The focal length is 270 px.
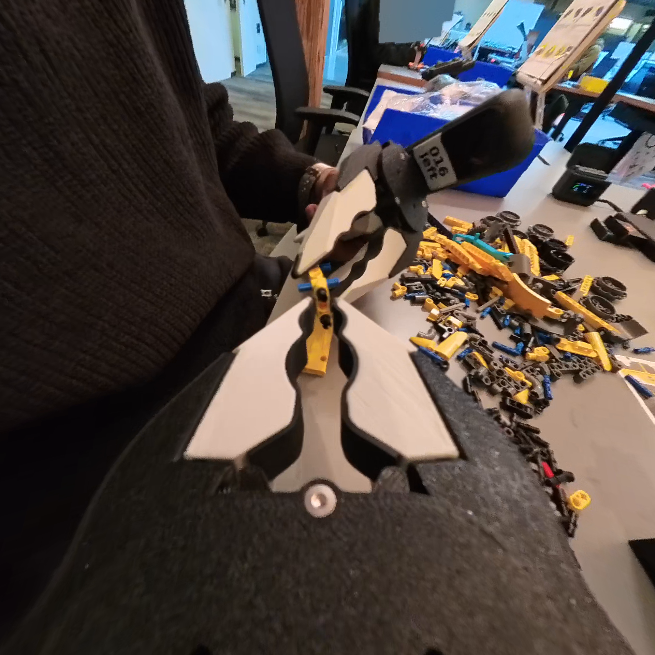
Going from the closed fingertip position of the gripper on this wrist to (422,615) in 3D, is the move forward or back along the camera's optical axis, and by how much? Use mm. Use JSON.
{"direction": "back", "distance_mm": 113}

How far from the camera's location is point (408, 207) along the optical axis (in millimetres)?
227

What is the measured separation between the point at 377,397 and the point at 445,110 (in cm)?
55.5

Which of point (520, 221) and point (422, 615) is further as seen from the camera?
point (520, 221)

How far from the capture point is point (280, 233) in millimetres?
1605

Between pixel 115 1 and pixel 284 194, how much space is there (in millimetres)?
190

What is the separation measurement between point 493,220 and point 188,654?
0.527 metres

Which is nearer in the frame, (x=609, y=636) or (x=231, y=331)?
(x=609, y=636)

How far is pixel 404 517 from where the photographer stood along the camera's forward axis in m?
0.050

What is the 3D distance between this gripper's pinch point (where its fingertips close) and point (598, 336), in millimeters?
298

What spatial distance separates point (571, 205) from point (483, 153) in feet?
1.770

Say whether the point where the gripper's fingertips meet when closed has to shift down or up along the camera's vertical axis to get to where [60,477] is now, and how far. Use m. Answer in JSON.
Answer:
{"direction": "down", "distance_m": 0.111}

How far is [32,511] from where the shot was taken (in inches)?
6.74

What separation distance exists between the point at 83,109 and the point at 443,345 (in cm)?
28.5

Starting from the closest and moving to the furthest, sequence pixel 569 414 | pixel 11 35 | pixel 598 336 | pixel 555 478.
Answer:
pixel 11 35 → pixel 555 478 → pixel 569 414 → pixel 598 336

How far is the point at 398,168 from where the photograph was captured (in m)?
0.223

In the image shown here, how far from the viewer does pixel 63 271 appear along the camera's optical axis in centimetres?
14.0

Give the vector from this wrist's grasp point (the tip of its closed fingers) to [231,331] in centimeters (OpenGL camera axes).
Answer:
(-9.0, -1.8, -10.5)

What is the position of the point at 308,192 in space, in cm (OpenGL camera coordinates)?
(-2.1, 14.9, -30.3)

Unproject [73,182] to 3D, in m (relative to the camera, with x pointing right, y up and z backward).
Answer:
(-0.131, 0.075, -0.142)

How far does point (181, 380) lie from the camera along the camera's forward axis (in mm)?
219

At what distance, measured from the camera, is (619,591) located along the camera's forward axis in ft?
0.512

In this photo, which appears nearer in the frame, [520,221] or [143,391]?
[143,391]

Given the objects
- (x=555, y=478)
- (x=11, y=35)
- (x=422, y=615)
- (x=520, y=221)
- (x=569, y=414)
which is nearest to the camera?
(x=422, y=615)

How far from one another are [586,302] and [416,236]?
238 mm

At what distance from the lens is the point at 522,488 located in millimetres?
58

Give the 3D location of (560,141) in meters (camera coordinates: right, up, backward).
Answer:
(3.399, 2.712, -4.005)
